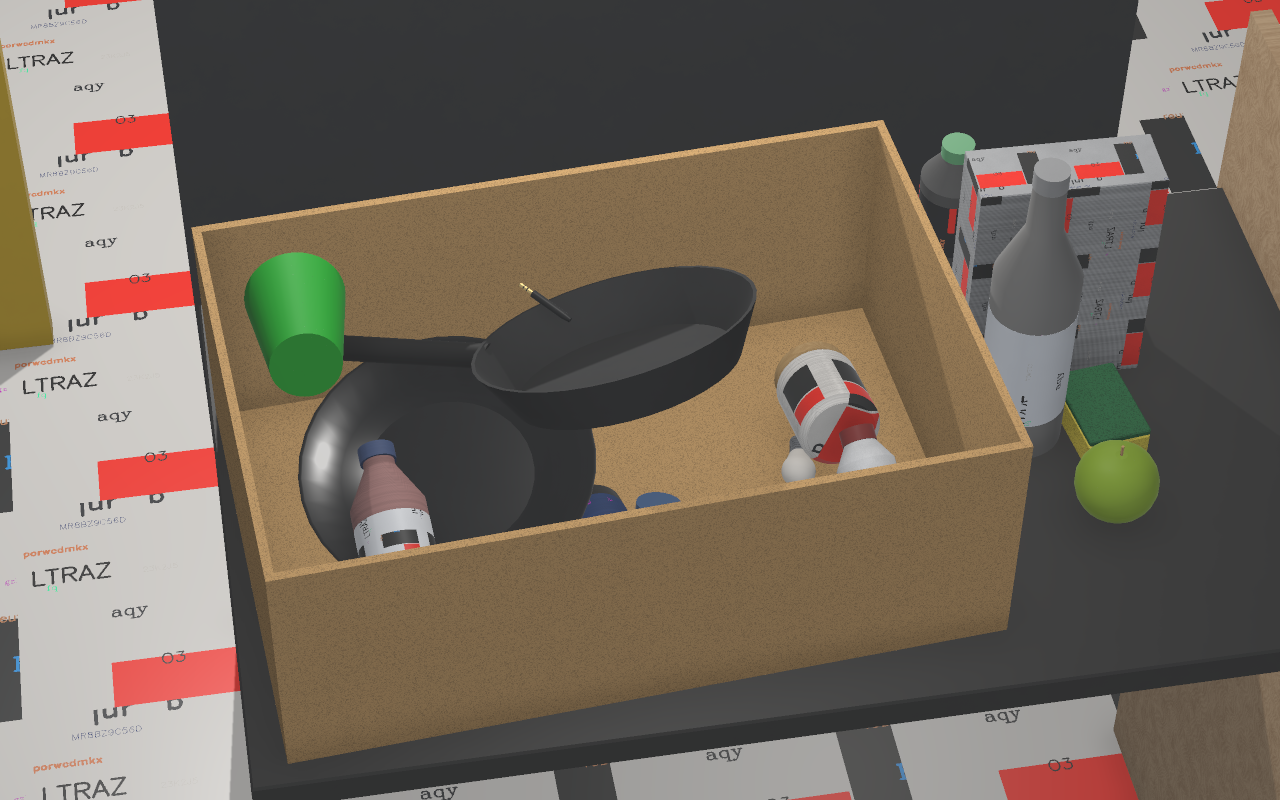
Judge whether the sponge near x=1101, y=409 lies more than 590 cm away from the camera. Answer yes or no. no
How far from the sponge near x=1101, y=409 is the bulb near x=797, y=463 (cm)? about 27 cm
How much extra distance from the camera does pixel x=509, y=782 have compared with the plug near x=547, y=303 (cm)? about 90 cm
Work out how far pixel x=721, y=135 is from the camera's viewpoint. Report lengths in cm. about 318 cm
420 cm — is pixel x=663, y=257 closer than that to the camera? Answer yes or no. yes
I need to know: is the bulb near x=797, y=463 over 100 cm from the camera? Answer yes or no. yes
